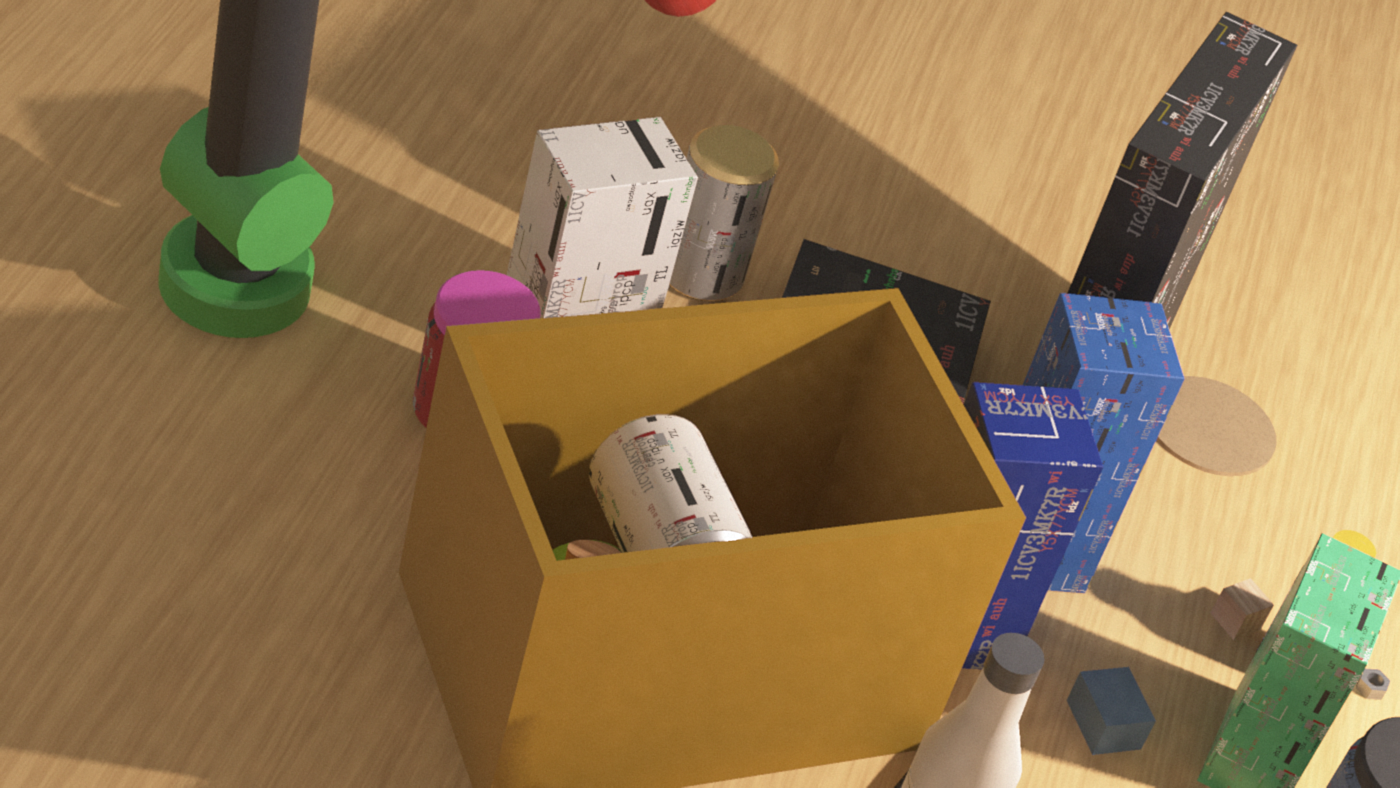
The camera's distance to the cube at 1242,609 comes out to 5.9 feet.
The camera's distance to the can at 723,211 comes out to 6.2 feet.
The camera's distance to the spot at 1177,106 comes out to 5.7 feet.
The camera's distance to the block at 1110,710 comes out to 5.6 feet.
